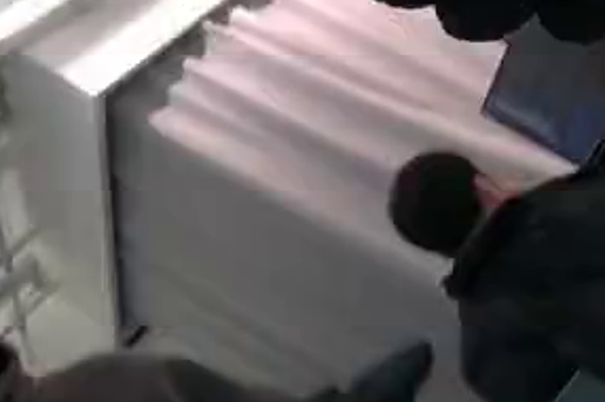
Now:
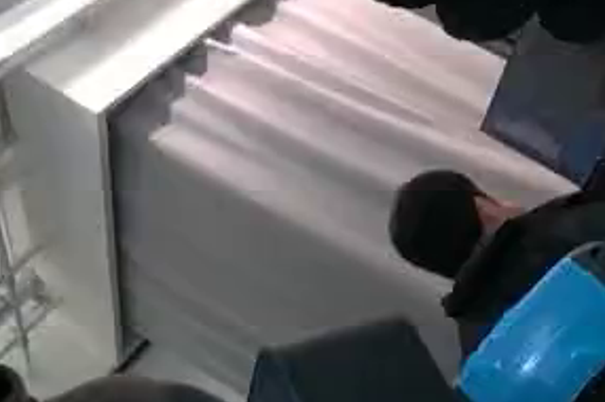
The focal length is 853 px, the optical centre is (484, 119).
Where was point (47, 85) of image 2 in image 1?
[44, 67]
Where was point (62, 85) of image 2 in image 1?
[59, 67]
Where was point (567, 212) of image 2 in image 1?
[569, 191]
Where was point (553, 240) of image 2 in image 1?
[554, 217]
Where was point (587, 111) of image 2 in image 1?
[588, 93]
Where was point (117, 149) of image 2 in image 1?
[115, 131]
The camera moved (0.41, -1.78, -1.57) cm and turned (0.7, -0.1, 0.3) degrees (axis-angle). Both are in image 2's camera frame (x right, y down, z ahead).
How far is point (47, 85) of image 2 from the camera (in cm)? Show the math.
Match in image 1: (44, 67)
Lens distortion: small
Corrected for the turn = (44, 67) rotated by (-0.7, 0.1, -0.3) degrees = (46, 80)
Parallax in y = 80 − 85 = -5 px, too small to triangulate
Estimated depth ≈ 291.3 cm
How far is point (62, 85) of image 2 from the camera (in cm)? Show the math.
Match in image 1: (59, 67)
Lens distortion: small
Corrected for the turn = (59, 67) rotated by (-0.7, 0.1, -0.3) degrees = (61, 80)
Parallax in y = 80 − 85 = -5 px, too small to triangulate
Estimated depth ≈ 290.9 cm
